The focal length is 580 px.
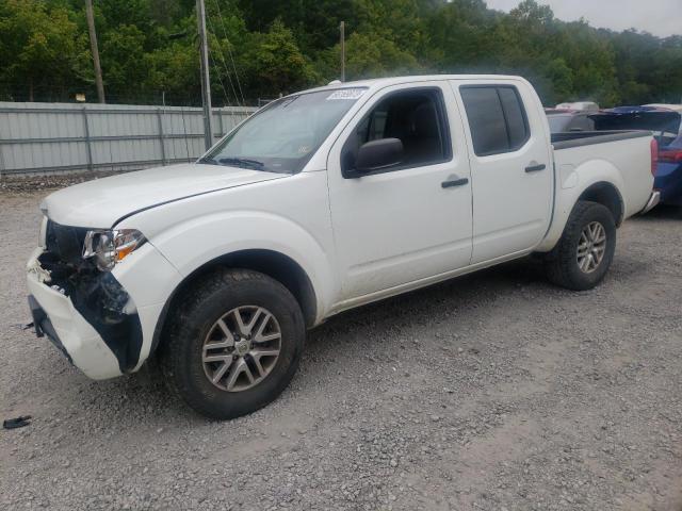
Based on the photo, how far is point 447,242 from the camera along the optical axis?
13.1 ft

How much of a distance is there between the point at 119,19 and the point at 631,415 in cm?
5329

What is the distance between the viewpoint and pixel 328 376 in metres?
3.71

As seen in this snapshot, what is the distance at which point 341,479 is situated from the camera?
2672mm

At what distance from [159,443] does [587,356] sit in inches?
109

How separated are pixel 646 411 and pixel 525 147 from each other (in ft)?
7.05

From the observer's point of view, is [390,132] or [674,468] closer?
[674,468]

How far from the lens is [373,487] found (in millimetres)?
2615

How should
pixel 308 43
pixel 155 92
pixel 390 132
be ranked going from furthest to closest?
1. pixel 308 43
2. pixel 155 92
3. pixel 390 132

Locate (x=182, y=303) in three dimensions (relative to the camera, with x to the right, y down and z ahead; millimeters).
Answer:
(-814, 249, 2982)

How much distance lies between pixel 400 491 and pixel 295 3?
64.8 m

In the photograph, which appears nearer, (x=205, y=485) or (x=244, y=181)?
(x=205, y=485)

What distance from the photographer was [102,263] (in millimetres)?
2748

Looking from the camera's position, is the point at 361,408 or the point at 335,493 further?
the point at 361,408

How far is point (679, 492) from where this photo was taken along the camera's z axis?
2.53m

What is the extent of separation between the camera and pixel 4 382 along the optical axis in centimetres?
366

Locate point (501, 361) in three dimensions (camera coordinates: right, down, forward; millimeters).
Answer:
(1066, 705, 3852)

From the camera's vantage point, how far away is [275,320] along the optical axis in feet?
10.5

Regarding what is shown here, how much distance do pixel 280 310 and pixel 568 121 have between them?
364 inches

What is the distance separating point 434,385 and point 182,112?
698 inches

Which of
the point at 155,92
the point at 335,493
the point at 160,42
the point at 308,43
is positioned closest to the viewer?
the point at 335,493

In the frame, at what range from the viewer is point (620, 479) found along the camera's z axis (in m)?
2.61

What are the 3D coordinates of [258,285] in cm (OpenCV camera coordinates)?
(-44, 16, 311)
